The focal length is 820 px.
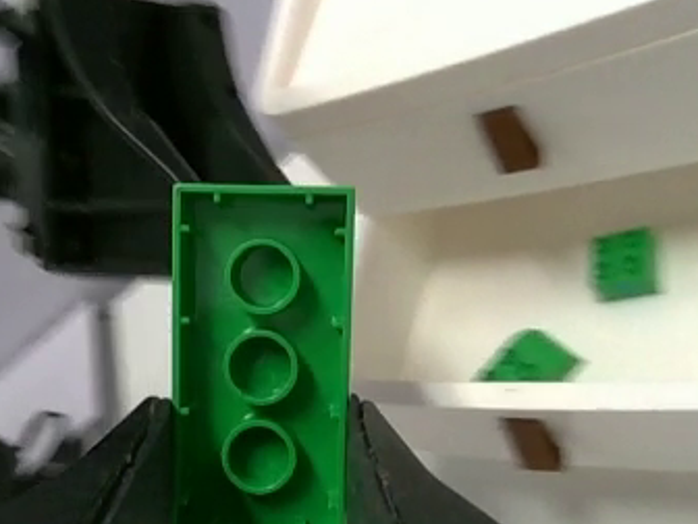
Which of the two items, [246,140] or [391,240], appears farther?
[391,240]

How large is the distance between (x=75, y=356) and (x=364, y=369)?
540 millimetres

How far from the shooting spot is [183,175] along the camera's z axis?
264mm

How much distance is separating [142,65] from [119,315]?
0.65 meters

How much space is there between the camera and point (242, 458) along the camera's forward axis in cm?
14.0

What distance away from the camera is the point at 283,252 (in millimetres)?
140

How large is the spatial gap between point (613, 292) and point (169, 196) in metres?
0.27

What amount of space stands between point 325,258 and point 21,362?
938mm

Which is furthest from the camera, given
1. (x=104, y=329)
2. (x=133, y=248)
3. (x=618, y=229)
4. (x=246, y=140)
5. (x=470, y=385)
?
(x=104, y=329)

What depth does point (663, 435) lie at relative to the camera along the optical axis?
358mm

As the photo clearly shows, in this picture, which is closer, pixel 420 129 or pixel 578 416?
pixel 578 416

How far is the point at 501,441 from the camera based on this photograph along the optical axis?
0.42 metres

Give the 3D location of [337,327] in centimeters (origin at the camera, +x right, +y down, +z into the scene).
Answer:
(-0.2, 1.2, 14.1)

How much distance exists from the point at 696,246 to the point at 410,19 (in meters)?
0.19

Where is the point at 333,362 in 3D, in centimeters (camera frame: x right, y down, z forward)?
(-0.3, 1.8, 14.2)

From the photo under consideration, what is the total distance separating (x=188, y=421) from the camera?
14.0cm

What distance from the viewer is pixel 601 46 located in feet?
1.14

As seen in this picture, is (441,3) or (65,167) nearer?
(65,167)

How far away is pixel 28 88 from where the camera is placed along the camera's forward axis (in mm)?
283

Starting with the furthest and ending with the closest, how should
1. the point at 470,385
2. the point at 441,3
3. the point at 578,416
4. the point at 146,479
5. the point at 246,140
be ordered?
the point at 441,3 → the point at 470,385 → the point at 578,416 → the point at 246,140 → the point at 146,479

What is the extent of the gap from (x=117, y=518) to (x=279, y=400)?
51 mm

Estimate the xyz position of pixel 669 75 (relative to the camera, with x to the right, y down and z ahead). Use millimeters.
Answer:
(132, -76, 351)

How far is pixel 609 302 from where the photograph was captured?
1.475 ft
